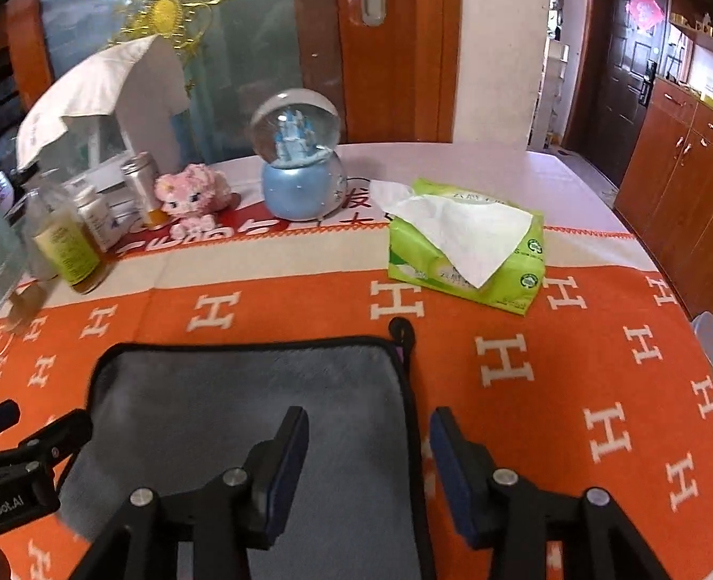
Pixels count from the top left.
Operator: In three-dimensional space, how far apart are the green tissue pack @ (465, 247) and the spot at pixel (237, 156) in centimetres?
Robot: 56.9 centimetres
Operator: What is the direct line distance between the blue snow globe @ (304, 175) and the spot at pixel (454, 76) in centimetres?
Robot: 34.8 centimetres
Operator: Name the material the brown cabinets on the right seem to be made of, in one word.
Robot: Wood
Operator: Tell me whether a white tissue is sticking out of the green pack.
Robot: Yes, it is.
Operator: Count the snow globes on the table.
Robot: There is one snow globe on the table.
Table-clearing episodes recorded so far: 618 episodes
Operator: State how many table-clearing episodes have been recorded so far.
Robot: So far, 618 episodes have been recorded.
